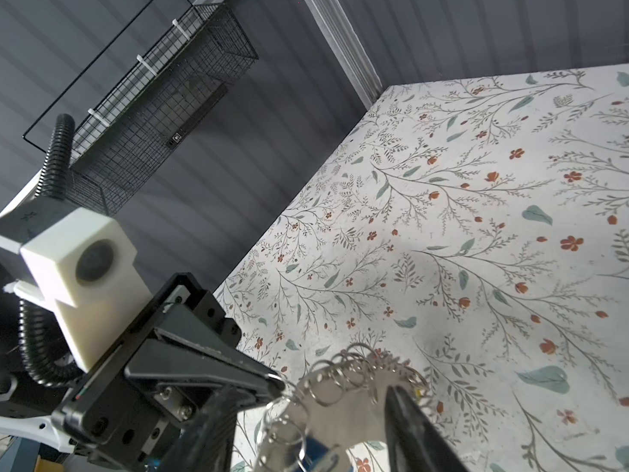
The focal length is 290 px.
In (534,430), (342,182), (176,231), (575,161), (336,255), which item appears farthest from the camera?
(176,231)

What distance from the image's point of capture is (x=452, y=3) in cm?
47.4

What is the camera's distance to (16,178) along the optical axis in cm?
50.8

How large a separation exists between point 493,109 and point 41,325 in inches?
22.41

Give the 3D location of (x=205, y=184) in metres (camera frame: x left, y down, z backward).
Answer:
(0.252, -0.111, -0.663)

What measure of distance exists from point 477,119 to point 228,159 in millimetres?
503

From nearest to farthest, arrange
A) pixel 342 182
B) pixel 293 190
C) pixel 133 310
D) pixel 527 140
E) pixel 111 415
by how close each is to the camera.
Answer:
pixel 111 415 < pixel 133 310 < pixel 527 140 < pixel 342 182 < pixel 293 190

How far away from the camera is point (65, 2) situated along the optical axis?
474 millimetres

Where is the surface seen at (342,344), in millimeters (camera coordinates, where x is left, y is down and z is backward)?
(-36, 133, -381)

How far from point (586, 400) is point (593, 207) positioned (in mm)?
173

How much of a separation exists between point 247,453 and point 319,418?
0.307 m

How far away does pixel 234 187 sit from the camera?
0.696 meters

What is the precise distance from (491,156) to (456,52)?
0.255 m

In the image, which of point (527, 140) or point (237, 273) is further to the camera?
point (237, 273)

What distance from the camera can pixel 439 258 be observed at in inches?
14.28

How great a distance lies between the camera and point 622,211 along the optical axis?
272 millimetres

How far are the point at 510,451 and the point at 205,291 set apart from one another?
0.264 metres

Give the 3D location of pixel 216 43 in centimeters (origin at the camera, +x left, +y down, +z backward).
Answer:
(19.6, -36.0, -57.5)

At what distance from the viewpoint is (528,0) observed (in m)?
0.400

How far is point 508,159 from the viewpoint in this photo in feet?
1.249

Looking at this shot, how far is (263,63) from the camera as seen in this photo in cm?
64.7
